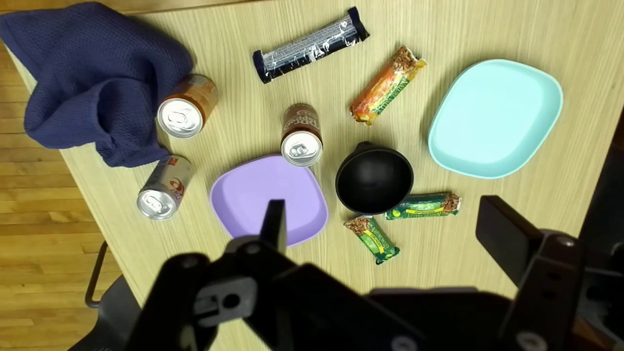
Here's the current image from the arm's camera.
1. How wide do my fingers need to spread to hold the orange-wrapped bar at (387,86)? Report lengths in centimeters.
About 4.1 cm.
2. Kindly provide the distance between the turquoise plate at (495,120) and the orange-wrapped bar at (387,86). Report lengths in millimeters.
About 196 mm.
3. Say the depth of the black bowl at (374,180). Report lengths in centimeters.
About 60.7 cm.
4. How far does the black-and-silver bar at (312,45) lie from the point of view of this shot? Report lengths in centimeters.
About 48.4 cm.
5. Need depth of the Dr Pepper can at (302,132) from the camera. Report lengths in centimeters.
About 45.2 cm.
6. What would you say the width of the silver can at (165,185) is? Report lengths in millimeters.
About 54 mm.
